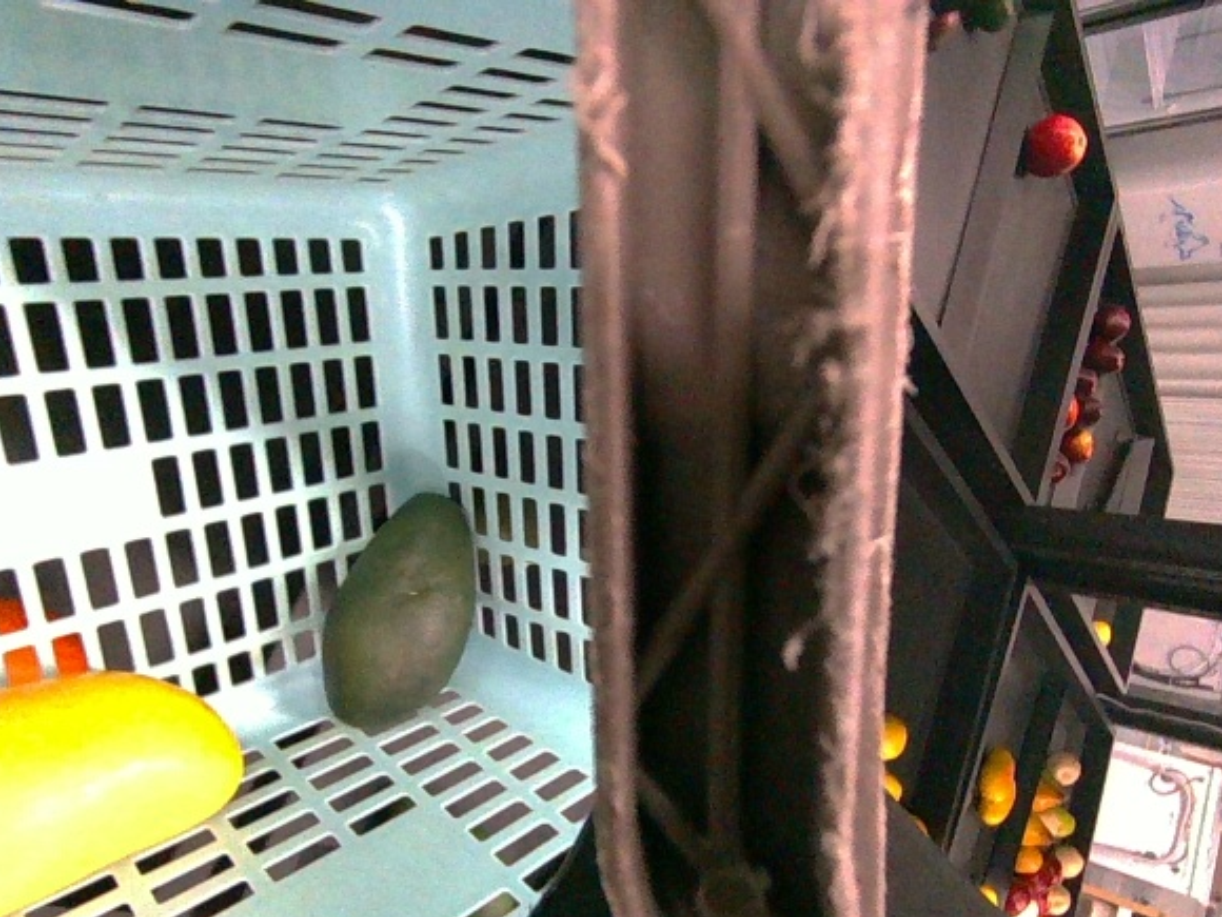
the dark green avocado real width = 0.054 m
length of the dark green avocado = 0.096 m
depth reading for the yellow mango = 0.233 m
